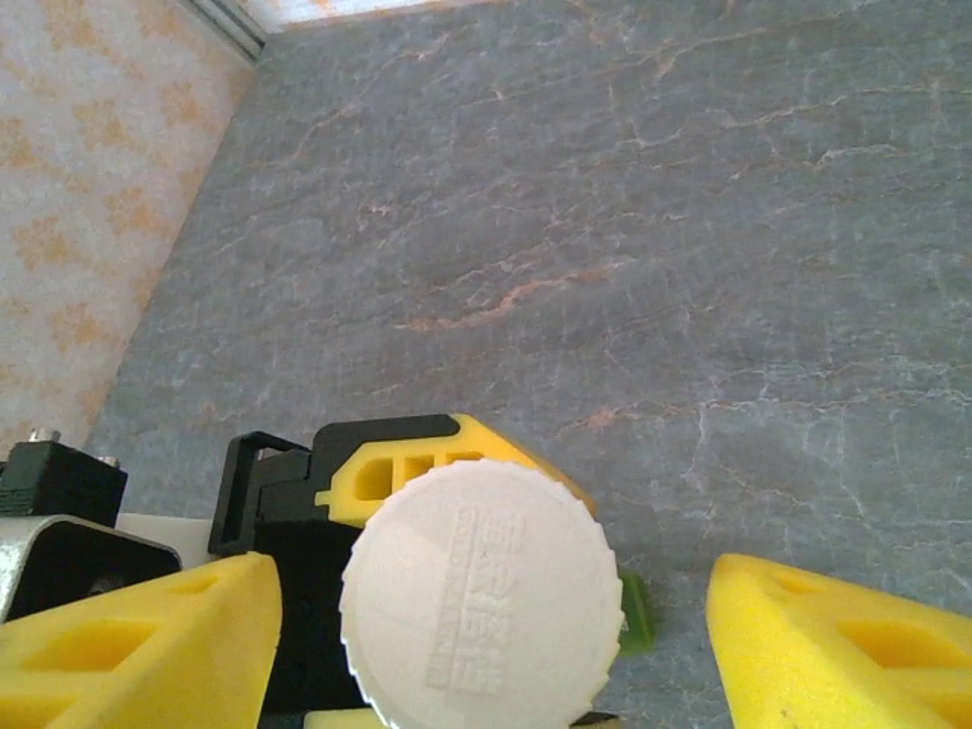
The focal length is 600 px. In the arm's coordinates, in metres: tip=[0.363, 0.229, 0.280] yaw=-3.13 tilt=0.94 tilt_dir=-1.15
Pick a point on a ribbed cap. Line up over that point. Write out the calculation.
Ribbed cap: at (485, 596)
Spot straight below the gripper: (494, 582)
Error right in the picture ≈ 0.004 m
Error up in the picture ≈ -0.002 m
Picture right, in the arm's axes = (cos(yaw), sin(yaw)) = (cos(-3.13), sin(-3.13)) = (-1.000, -0.012)
Picture up, in the arm's axes = (-sin(yaw), cos(yaw)) = (0.012, -1.000)
Move = error right × picture right + error up × picture up = 0.004 × (-1.000, -0.012) + (-0.002) × (0.012, -1.000) = (-0.004, 0.002) m
New position = tip + move = (0.363, 0.229) + (-0.004, 0.002) = (0.359, 0.231) m
Length of the move = √((-0.004)² + 0.002²) = 0.004 m
Lined up already (within 0.02 m)? 0.004 < 0.02, so yes
